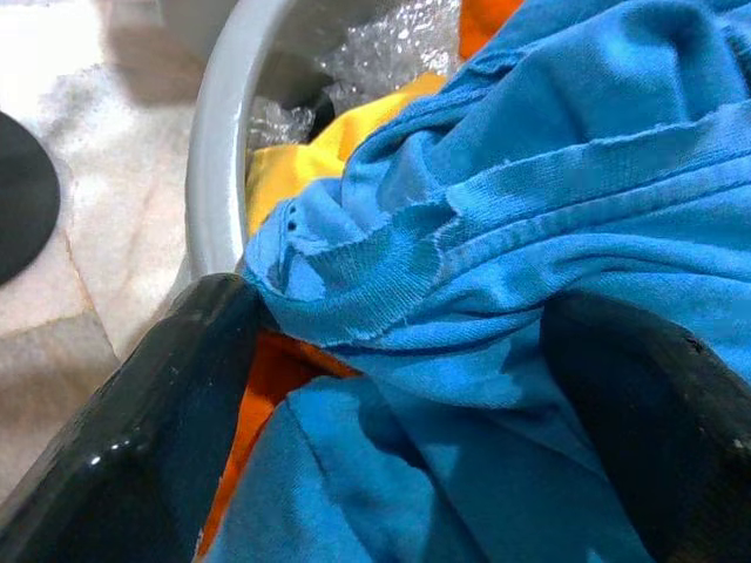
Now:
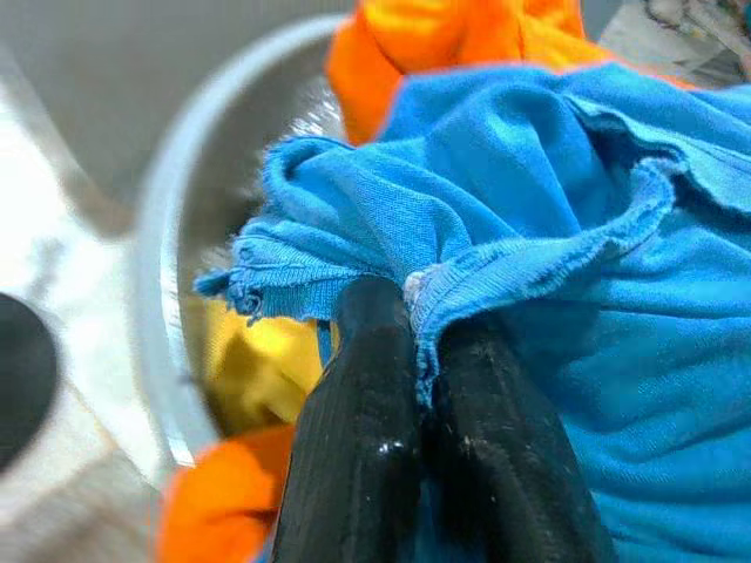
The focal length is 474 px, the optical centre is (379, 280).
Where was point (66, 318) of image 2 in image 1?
[77, 169]
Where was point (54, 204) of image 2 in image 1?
[94, 52]
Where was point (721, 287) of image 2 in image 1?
out of view
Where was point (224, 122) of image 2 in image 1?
out of view
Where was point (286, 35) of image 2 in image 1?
out of view
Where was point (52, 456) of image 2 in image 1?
[27, 298]
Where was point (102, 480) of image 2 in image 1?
[70, 336]
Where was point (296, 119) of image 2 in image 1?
[395, 8]
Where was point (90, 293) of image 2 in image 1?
[107, 153]
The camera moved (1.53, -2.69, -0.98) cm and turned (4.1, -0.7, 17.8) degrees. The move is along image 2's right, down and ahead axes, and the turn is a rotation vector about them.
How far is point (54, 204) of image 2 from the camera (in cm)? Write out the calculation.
Match in image 1: (94, 52)
Lens distortion: small
Corrected for the turn = (94, 52) rotated by (-4.1, 0.7, -17.8) degrees = (59, 186)
Disparity in y = 186 - 204 = -18 px
Pixels from centre = 186 - 280 = -94 px
Depth = (focal length * move down - pixels from centre * move ahead) / disparity = (474 * (-2.69) - (-94) * (-0.98)) / (-18) = (-1275.06 - 92.12) / (-18) = -1367.18 / (-18) = 76.0 cm
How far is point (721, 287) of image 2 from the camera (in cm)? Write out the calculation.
Match in image 1: out of view, so can't triangulate
Depth by eye ≈ 9.2 cm
